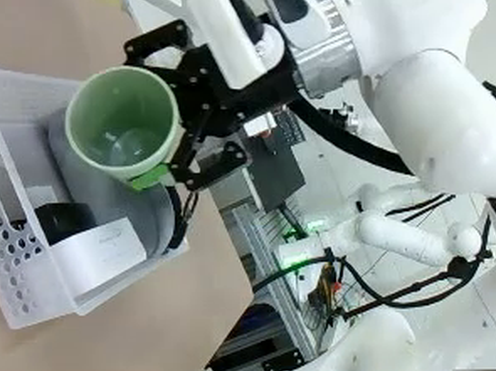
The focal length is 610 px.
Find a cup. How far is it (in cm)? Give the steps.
Position in the image: (123, 118)
Edges: (75, 96), (177, 147)
Apparent span = √((177 - 75)² + (147 - 96)²) = 114 px
True span ≈ 9.4 cm
Depth = focal length · true span / apparent span = 610 · 9.4 / 114 = 50.3 cm
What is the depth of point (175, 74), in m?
0.497
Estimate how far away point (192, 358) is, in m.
0.792
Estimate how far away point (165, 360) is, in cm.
71.7
